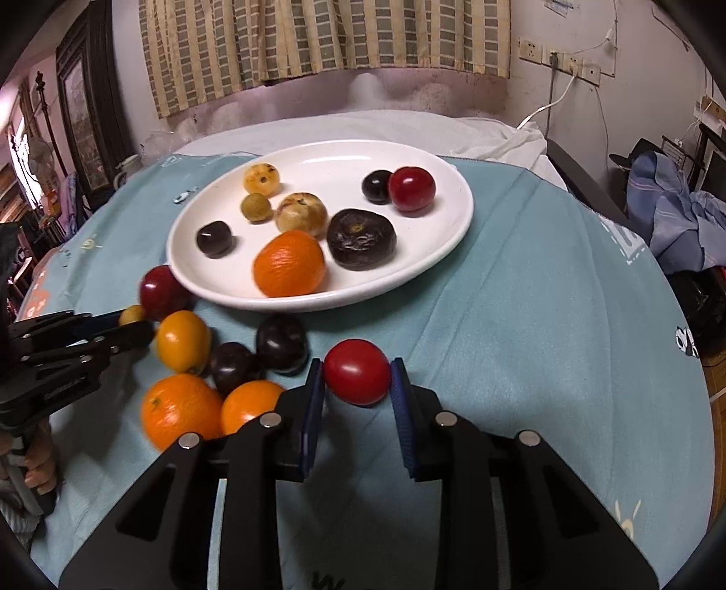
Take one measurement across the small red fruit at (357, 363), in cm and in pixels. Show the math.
Physical size: about 3.0 cm
Edges: (357, 339), (357, 406)
Apparent size = 406 - 339 = 67 px
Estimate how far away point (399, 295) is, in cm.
16.9
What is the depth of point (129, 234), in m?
0.279
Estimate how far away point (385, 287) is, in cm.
13.8
